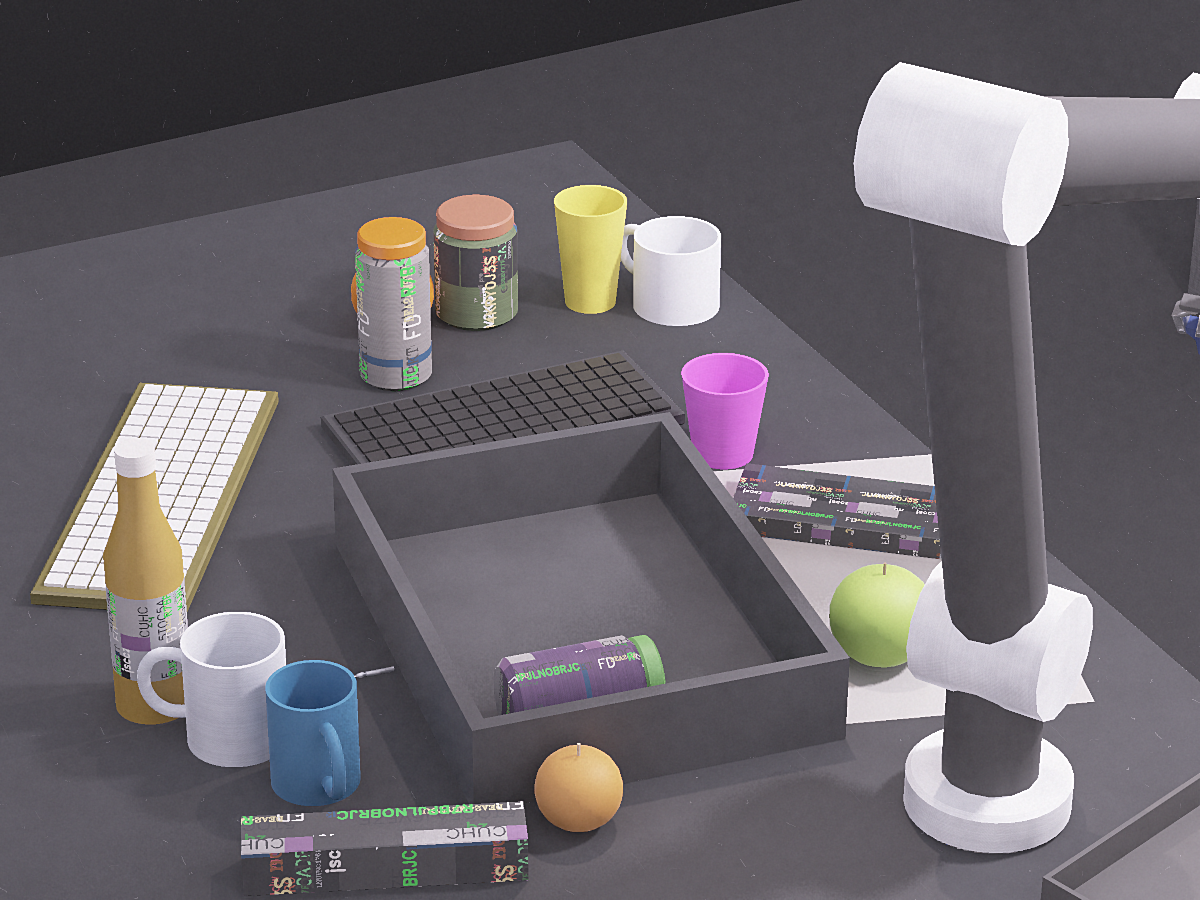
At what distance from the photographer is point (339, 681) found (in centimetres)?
243.1

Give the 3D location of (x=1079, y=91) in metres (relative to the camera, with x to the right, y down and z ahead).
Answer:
(0.762, -0.569, 5.131)

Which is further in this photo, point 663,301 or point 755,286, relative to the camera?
point 755,286

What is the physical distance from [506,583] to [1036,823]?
0.53m

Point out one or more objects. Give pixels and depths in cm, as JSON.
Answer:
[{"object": "cup", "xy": [724, 406], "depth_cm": 280.5}, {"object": "jar", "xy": [393, 304], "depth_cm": 291.6}]

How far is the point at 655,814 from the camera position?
241.0cm

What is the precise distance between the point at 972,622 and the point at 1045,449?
1893mm

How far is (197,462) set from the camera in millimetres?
2824

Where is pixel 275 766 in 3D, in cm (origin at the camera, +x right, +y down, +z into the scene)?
(-24.3, 23.7, 241.7)

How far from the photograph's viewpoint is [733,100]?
5.10 m

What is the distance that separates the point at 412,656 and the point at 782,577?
0.980 feet

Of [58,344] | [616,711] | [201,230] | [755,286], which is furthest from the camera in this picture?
[755,286]

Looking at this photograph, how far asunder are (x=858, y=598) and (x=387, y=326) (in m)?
0.60

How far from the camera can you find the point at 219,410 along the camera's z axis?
290.2cm

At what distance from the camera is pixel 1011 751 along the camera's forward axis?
2353mm

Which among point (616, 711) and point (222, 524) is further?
point (222, 524)

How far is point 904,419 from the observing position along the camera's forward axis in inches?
166.10

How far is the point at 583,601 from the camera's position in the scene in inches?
104.57
